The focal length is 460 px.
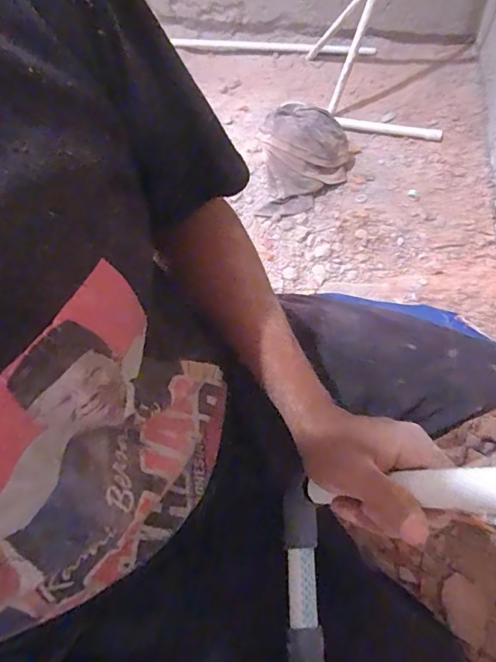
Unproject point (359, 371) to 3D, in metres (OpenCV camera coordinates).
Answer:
(0.124, 0.041, 0.493)

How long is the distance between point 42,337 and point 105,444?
0.350 ft

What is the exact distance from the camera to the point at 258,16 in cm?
116.0

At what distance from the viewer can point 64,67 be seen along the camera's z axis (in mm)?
197

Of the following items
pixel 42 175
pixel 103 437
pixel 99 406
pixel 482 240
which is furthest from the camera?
pixel 482 240

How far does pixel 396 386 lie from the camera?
482 millimetres

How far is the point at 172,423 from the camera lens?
13.71 inches

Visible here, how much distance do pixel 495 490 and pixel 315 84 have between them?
120.0cm

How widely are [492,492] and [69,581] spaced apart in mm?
237

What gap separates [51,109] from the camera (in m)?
0.20

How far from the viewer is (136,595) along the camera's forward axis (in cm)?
44.2

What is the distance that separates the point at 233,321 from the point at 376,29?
116.3cm

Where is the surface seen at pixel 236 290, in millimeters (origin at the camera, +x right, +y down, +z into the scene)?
(-7, -36, 387)

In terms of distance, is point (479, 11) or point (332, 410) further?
point (479, 11)

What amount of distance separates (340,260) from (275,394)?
60.2 centimetres

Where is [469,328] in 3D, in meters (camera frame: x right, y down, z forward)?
(0.270, -0.003, 0.524)

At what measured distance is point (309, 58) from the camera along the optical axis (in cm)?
119.3

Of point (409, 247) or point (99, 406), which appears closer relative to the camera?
point (99, 406)

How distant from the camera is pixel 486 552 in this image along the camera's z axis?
64.6 centimetres

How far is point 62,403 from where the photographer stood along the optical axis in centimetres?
24.5

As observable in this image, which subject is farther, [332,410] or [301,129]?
[301,129]

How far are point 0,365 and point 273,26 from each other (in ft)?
4.32

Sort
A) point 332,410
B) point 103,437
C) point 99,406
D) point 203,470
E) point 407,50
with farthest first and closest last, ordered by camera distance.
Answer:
point 407,50 > point 203,470 > point 332,410 > point 103,437 > point 99,406
